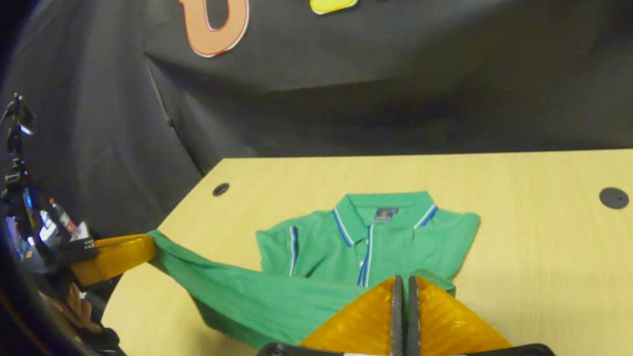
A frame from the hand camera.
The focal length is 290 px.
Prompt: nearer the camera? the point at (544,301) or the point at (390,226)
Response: the point at (544,301)

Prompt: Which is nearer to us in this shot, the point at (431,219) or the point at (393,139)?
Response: the point at (431,219)

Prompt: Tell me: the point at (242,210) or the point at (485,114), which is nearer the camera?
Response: the point at (485,114)

